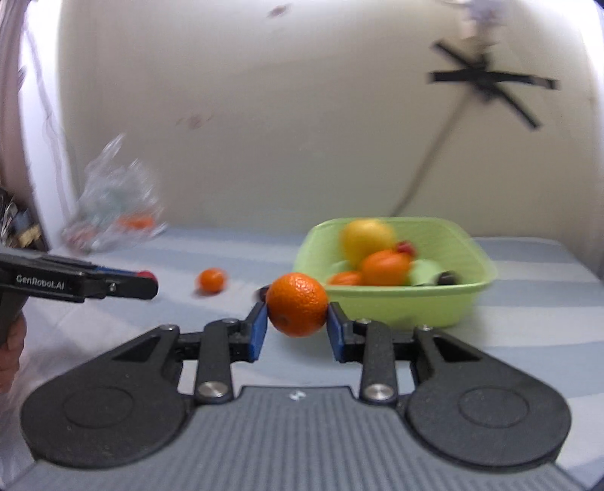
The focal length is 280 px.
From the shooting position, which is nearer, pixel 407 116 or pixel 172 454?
pixel 172 454

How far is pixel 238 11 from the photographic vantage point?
1.201 ft

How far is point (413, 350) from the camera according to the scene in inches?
3.29

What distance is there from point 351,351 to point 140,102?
64.7cm

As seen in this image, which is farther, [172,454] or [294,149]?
[294,149]

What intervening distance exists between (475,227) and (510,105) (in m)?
0.21

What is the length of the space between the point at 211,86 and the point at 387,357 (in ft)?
1.70

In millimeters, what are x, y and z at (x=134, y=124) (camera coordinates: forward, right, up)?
(527, -364, 268)

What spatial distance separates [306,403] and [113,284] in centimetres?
16.6

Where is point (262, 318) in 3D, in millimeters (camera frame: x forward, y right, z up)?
(121, -14, -34)

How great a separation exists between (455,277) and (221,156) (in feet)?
1.42

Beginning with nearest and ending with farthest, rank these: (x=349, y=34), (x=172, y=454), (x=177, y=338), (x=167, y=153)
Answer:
(x=172, y=454), (x=177, y=338), (x=349, y=34), (x=167, y=153)

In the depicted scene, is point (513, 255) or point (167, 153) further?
point (167, 153)

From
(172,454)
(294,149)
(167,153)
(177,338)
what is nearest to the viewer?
(172,454)

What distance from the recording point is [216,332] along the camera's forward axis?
3.44 inches

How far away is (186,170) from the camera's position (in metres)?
0.53

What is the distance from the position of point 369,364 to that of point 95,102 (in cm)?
83.0

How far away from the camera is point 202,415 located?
0.05 metres

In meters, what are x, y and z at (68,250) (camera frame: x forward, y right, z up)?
(0.517, -0.542, -0.020)

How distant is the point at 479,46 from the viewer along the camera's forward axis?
0.27m

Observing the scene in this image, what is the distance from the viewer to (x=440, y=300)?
0.650ft

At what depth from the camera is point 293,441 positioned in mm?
39

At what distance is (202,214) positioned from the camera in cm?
55.9
